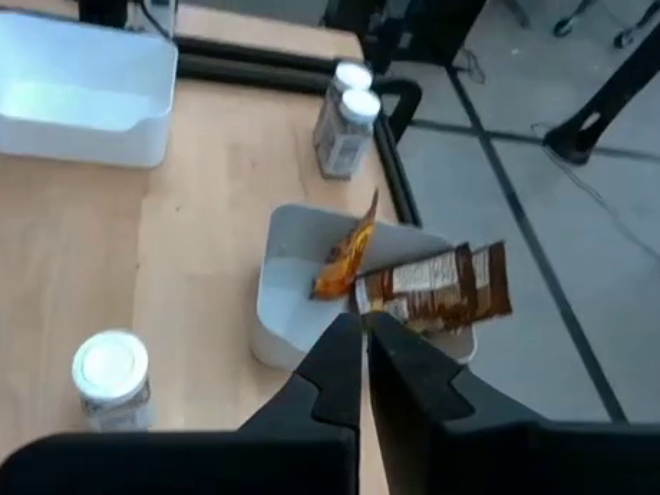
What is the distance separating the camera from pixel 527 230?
1.952 meters

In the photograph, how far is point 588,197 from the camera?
2.223m

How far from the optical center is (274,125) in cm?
61.7

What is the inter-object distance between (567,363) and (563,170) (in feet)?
3.558

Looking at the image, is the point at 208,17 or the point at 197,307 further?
the point at 208,17

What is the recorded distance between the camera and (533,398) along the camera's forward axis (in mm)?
1482

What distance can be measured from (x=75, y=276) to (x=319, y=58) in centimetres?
47.1

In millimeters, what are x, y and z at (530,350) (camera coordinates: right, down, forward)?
(673, 349, 1590)

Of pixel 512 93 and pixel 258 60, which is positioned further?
pixel 512 93

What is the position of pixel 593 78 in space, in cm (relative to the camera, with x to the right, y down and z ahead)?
(166.2, -107.1, 300.4)

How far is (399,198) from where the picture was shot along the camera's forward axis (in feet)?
1.912

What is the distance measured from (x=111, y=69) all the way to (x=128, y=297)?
11.44 inches

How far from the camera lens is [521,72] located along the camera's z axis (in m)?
2.762

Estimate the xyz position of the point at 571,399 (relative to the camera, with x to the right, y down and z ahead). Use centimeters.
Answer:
(77.9, 49.2, 152.4)

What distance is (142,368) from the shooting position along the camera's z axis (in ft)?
0.944

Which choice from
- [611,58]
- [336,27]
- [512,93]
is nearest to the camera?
[336,27]

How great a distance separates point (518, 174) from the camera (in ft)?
7.105

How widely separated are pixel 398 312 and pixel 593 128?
7.574 ft

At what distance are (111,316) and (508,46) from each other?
310.7cm

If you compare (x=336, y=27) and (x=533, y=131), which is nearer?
(x=336, y=27)

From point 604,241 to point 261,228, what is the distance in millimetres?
2001

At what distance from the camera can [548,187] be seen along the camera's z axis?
85.72 inches

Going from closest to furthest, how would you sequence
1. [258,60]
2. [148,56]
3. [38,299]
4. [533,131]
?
[38,299] < [148,56] < [258,60] < [533,131]
